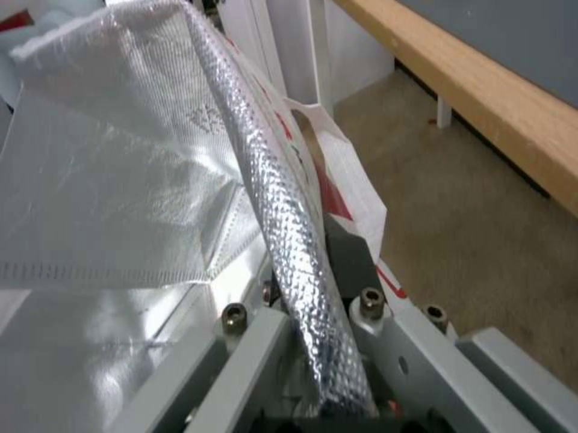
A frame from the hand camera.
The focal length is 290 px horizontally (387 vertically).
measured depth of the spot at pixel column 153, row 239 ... 232 mm
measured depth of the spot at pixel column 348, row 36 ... 1385 mm
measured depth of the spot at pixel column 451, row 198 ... 1040 mm
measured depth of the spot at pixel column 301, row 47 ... 1415 mm
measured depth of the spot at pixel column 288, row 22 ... 1344 mm
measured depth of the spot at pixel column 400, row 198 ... 1108 mm
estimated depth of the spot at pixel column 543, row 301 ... 788 mm
